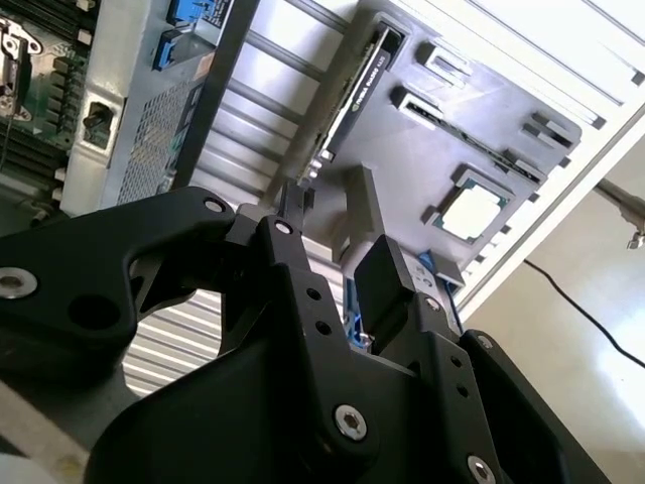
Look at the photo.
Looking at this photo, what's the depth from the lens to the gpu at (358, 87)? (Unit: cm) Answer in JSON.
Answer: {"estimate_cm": 24.8}
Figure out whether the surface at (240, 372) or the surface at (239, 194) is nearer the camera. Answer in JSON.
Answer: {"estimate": "surface at (240, 372)"}
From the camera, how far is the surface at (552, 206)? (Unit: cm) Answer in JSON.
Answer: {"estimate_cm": 37.9}
